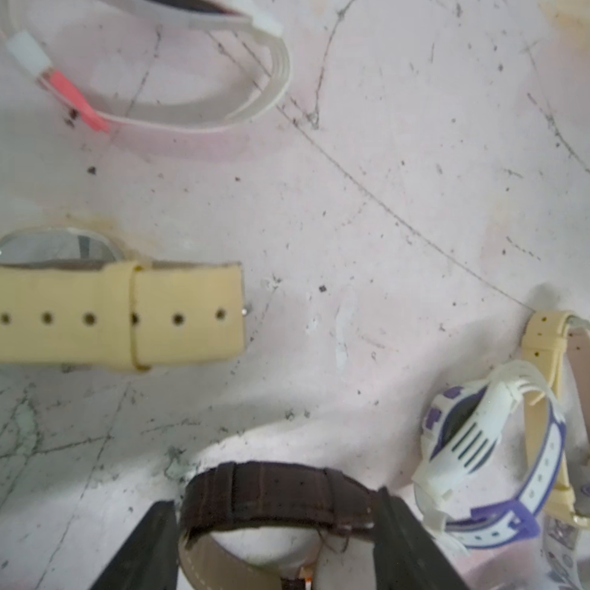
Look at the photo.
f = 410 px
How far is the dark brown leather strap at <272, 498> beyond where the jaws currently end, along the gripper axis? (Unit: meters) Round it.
0.01 meters.
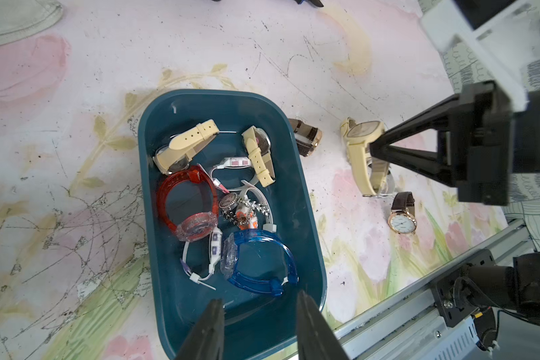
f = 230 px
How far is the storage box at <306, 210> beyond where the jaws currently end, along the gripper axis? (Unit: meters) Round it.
0.15 meters.
